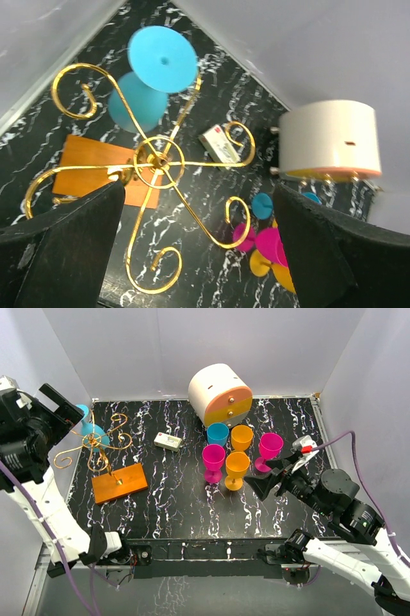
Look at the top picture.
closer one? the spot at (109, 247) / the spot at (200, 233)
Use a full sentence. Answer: From the camera's viewpoint, the closer of the spot at (109, 247) and the spot at (200, 233) is the spot at (109, 247).
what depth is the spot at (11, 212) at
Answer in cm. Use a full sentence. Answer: The distance between the lens and the spot at (11, 212) is 45.8 cm.
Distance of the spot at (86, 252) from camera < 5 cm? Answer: no
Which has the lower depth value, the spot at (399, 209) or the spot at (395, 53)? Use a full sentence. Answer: Between the spot at (399, 209) and the spot at (395, 53), the one that comes first in depth is the spot at (395, 53).
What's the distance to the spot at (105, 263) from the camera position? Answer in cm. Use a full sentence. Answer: Measured from the camera, the spot at (105, 263) is 12.3 cm away.
